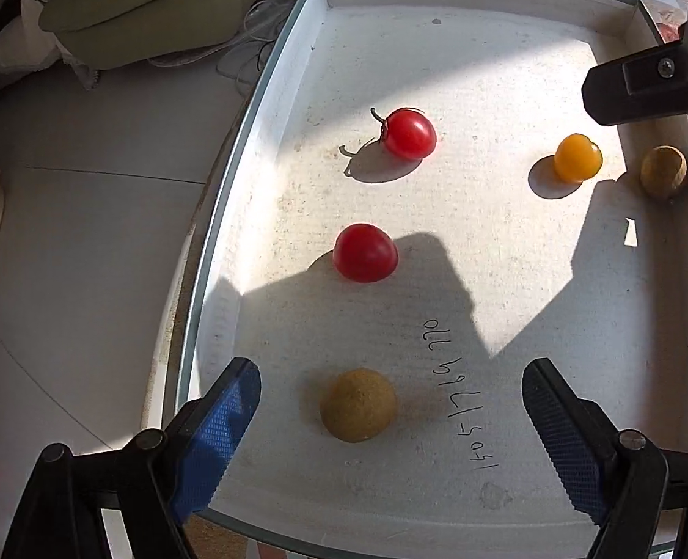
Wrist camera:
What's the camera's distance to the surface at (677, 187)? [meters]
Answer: 0.113 m.
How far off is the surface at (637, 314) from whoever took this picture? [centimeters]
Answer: 12.2 cm.
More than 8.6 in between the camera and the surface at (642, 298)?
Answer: No.
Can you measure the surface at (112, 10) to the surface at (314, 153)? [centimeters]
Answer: 115.7 cm.
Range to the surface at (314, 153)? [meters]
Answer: 0.172 m.
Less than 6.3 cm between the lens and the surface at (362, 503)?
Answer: No.
